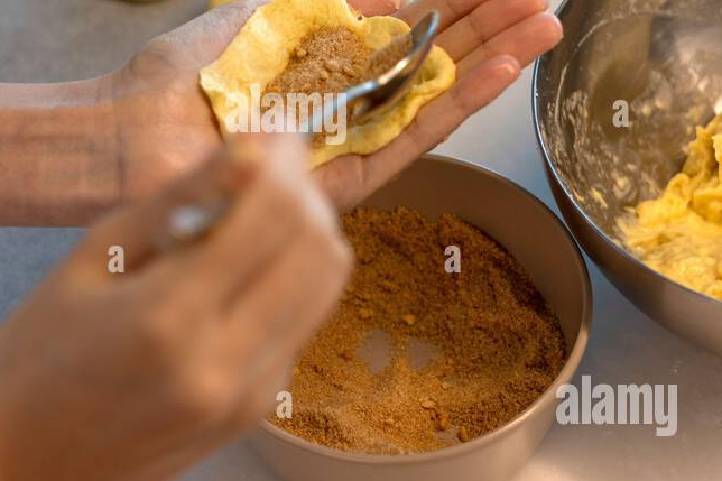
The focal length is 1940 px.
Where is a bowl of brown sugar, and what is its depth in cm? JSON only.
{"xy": [435, 345], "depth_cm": 76.1}
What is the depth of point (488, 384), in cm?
73.9
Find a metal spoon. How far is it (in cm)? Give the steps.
Position in the image: (343, 104)
Endpoints: (163, 247), (440, 25)
Span in pixels = sqrt((440 - 163)**2 + (247 - 25)**2) = 355 px
Physical span ~ 12.9 cm
Distance = focal length * physical span / span in pixels = 1940 * 12.9 / 355 = 70.5 cm
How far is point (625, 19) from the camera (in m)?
0.81
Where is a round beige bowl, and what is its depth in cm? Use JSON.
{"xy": [483, 451], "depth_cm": 68.8}
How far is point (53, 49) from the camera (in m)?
0.95
